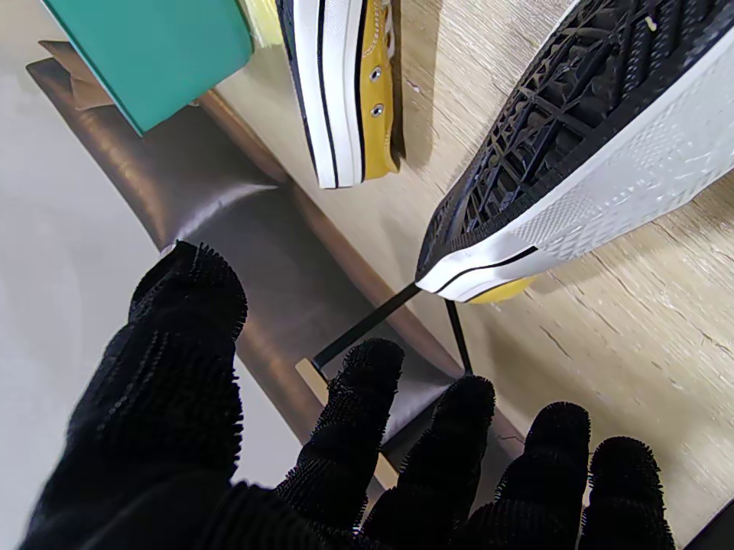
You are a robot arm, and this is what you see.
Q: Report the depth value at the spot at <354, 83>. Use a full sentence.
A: The spot at <354, 83> appears at a camera distance of 9.6 inches.
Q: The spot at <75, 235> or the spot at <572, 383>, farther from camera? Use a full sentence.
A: Between the spot at <572, 383> and the spot at <75, 235>, the one that lies farther from the camera is the spot at <75, 235>.
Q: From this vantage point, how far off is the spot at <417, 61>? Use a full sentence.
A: The distance from the camera to the spot at <417, 61> is 9.8 inches.
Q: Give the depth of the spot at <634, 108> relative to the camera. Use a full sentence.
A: By my estimate, the spot at <634, 108> is 3.5 inches from the camera.
